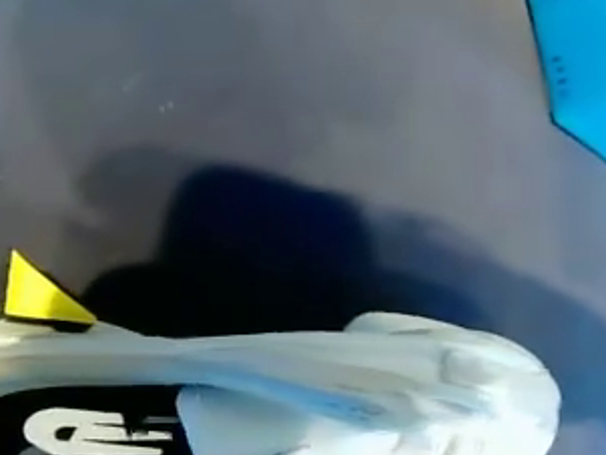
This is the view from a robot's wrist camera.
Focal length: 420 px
Input: Give the depth of the spot at (251, 163) relative to the camera. Give it in cm. Return JSON.
Output: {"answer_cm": 20.0}
Input: For this image, determine the depth of the spot at (576, 87). Give it in cm. Return JSON.
Output: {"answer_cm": 29.6}
Input: From the camera's point of view, how much farther is the table at (287, 65) than the spot at (25, 435), in cm? Return JSON.
Output: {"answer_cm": 12.2}
Input: Work out how far the spot at (334, 15) is from the camera's viewpoint. Give it in cm. Return JSON.
Output: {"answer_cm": 24.2}
Input: Looking at this photo, what's the depth of the spot at (520, 117), in cm? Return JSON.
Output: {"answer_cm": 29.8}
